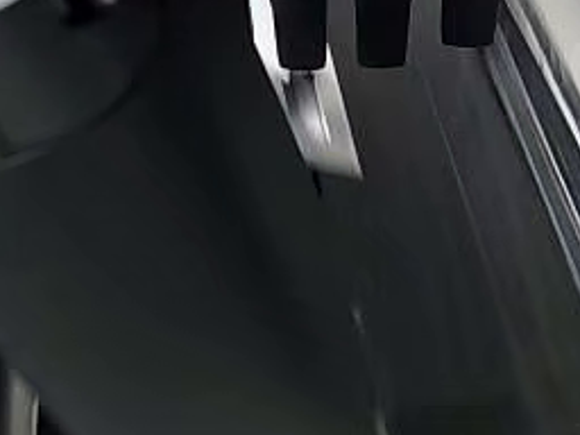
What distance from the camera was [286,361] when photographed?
7.6cm

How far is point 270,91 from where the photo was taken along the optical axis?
0.236 ft

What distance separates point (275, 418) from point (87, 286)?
28 mm

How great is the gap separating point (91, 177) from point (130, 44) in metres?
0.011

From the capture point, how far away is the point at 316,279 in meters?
0.077

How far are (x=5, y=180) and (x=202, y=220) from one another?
0.017m

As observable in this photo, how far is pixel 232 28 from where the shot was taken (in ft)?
0.211

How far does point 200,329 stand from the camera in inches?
2.67

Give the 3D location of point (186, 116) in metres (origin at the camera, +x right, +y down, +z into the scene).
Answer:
(-0.009, -0.009, 0.059)

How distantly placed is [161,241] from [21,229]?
11 millimetres

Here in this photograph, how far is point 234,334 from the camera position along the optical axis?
0.070 metres

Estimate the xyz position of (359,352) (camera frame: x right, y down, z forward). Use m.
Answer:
(0.009, 0.016, 0.088)

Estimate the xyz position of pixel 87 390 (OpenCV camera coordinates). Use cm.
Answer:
(-1.9, 1.6, 6.8)

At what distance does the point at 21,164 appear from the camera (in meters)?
0.054

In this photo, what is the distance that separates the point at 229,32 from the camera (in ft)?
0.211

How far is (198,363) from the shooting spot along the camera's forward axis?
0.070 m
